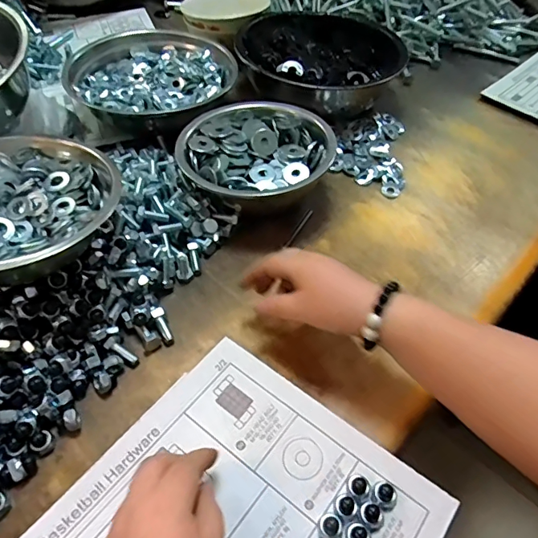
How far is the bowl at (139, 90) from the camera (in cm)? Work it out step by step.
Opposite edges: (62, 86), (238, 68)
Actual size ≈ 24.1 cm
Size in the image = √((238 - 62)² + (86 - 68)²) = 177 px
Focal length ≈ 460 px
Depth = focal length × actual size / size in the image = 460 × 24.1 / 177 = 62.6 cm
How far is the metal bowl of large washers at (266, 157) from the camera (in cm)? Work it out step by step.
Opposite edges: (174, 157), (335, 157)
Actual size ≈ 18.7 cm
Size in the image = 335 - 174 = 161 px
Depth = focal length × actual size / size in the image = 460 × 18.7 / 161 = 53.4 cm
